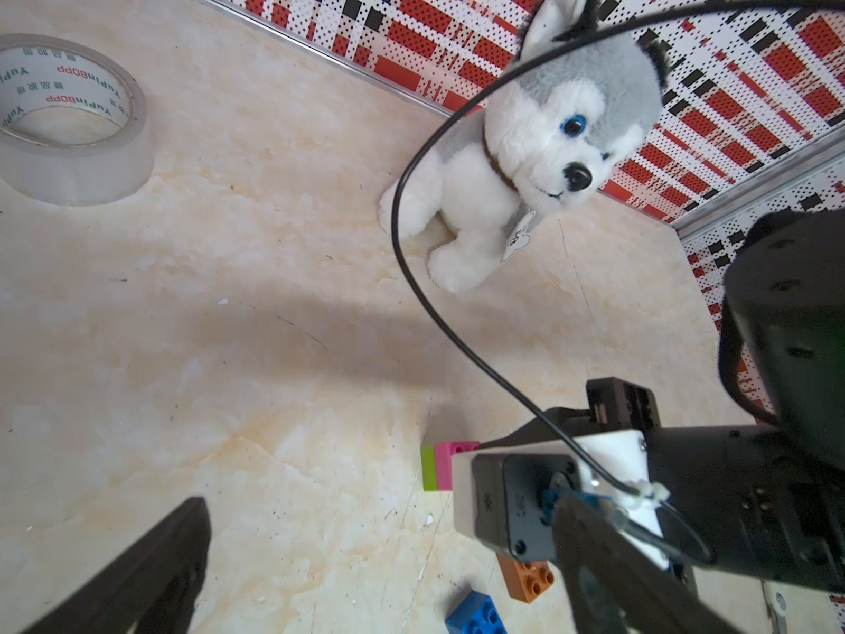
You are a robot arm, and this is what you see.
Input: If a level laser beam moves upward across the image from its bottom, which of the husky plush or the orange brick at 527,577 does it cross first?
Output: the orange brick
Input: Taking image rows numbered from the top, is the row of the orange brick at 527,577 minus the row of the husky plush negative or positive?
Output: positive
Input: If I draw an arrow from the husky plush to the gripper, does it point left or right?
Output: left
